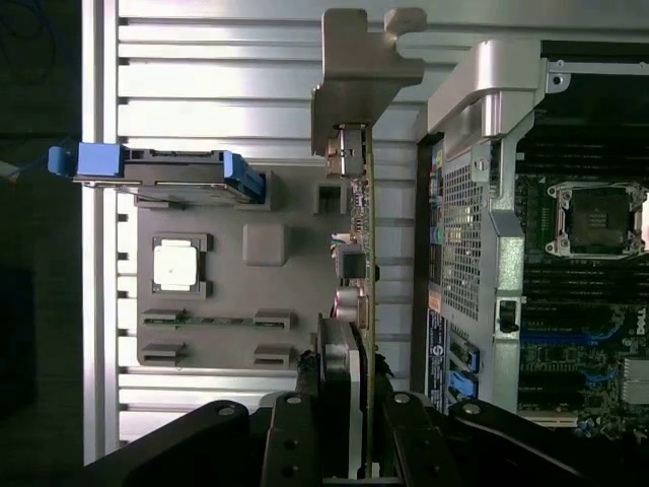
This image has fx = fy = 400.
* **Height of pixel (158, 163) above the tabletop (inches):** 6.0
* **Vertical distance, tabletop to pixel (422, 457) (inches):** 12.7
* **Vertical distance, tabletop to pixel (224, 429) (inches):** 12.2
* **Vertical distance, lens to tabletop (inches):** 15.8
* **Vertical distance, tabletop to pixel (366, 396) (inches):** 11.0
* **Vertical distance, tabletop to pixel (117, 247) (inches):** 0.0
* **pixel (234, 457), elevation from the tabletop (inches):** 12.1
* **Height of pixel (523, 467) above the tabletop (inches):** 12.3
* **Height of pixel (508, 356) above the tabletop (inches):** 6.1
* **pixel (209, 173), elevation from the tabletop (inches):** 5.9
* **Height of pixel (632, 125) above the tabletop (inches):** 0.0
